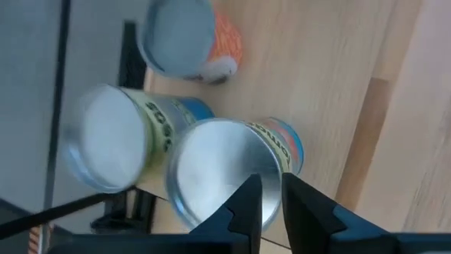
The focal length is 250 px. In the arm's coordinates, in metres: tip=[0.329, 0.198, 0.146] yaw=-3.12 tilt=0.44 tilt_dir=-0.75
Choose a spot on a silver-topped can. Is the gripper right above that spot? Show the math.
Silver-topped can: pixel (222, 175)
Going straight down, the gripper lands at: (290, 167)
Error right in the image ≈ -0.029 m
Error up in the image ≈ 0.000 m
Image right, in the arm's axes = (cos(yaw), sin(yaw)) = (cos(-3.12), sin(-3.12)) = (-1.000, -0.022)
Image up, in the arm's axes = (-sin(yaw), cos(yaw)) = (0.022, -1.000)
Move = error right × image right + error up × image up = -0.029 × (-1.000, -0.022) + 0.000 × (0.022, -1.000) = (0.029, 0.001) m
Goal = tip + move = (0.329, 0.198) + (0.029, 0.001) = (0.358, 0.199) m
Distance to move = √(0.029² + 0.001²) = 0.029 m
Lined up (within 0.02 m)? 0.029 ≥ 0.02, so no
